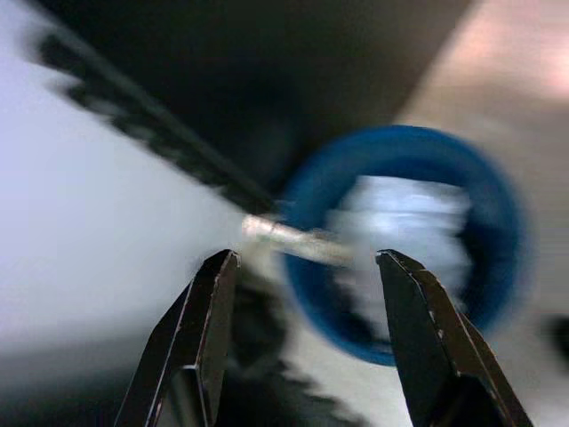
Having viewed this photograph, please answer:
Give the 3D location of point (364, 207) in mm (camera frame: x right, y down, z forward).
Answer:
(129, -7, 609)

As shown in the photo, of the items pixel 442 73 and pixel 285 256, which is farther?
pixel 442 73

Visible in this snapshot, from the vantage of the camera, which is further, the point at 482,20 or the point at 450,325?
the point at 482,20

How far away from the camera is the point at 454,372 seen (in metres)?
0.067

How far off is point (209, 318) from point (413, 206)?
54.9cm

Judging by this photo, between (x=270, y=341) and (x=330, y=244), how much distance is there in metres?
0.286

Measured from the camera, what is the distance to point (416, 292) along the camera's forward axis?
0.281 feet

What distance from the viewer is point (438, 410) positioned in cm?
7.4

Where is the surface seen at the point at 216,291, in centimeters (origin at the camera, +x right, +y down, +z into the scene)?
(-1.7, 1.8, 8.4)

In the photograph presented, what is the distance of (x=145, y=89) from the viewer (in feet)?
0.923

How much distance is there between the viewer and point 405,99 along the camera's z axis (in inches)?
28.74

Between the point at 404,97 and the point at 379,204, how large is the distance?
25.6 centimetres

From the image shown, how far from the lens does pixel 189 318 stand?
0.077m

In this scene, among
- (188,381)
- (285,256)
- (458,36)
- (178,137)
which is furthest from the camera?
(458,36)

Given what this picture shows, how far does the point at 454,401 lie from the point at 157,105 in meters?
0.293

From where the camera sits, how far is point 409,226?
1.904ft

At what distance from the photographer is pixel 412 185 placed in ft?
1.904
